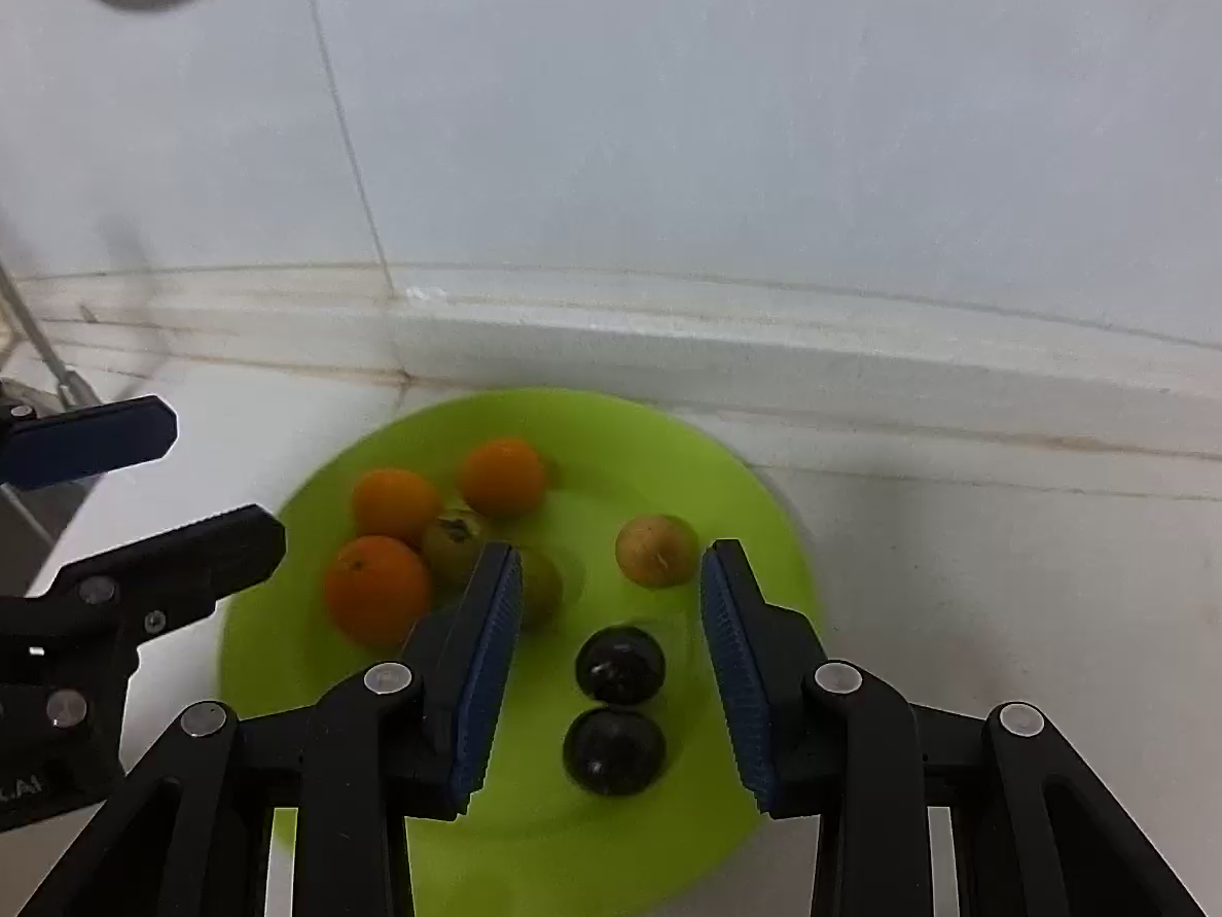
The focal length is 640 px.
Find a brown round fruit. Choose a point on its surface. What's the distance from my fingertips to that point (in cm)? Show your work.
Where the fingertips would meet: pixel (616, 563), depth ≈ 12.9 cm
Brown round fruit: pixel (655, 551), depth ≈ 21.0 cm
Ahead = object depth − fingertip depth = 21.0 − 12.9 = 8.1 cm
Right of the fingertips ≈ 1.4 cm
Down from the fingertips ≈ 1.9 cm
Total distance = √(ahead² + right² + down²) = √(8.1² + 1.4² + 1.9²) = 8.4 cm
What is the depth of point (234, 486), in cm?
27.8
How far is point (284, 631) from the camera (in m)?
0.205
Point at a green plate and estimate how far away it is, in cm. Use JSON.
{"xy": [541, 857], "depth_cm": 14.9}
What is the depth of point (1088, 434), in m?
0.244
